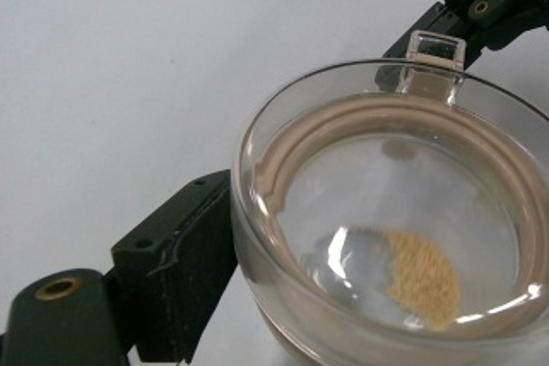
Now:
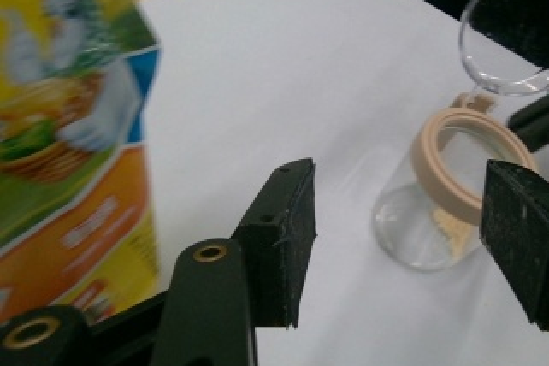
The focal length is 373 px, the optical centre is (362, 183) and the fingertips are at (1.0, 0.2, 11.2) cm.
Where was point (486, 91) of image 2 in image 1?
[432, 56]
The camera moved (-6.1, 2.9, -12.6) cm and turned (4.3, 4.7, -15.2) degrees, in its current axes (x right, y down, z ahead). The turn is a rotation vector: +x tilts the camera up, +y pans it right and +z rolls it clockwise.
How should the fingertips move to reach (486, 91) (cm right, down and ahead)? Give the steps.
In image 1: (432, 56)
Lens distortion: small
Without the rotation = (432, 56) rotated by (-4.3, -4.7, 15.2) degrees = (426, 106)
Parallax in x = 426 - 486 = -60 px
Pixels from centre = 426 - 362 = 64 px
Depth = (focal length * move right - pixels from centre * move ahead) / parallax = (373 * (-6.1) - 64 * (-12.6)) / (-60) = (-2275.3 - (-806.4)) / (-60) = -1468.9 / (-60) = 24.5 cm
Right of the camera = (x - centre x) * depth / focal length = (486 - 362) * 24.5 / 373 = 8.1 cm
Down from the camera = (y - centre y) * depth / focal length = (91 - 183) * 24.5 / 373 = -6.0 cm
From the fingertips = (right, down, depth) - fingertips = (8.1, -6.0, 24.5) - (1.0, 0.2, 11.2) = (7.1, -6.2, 13.3) cm
Between the fingers? no
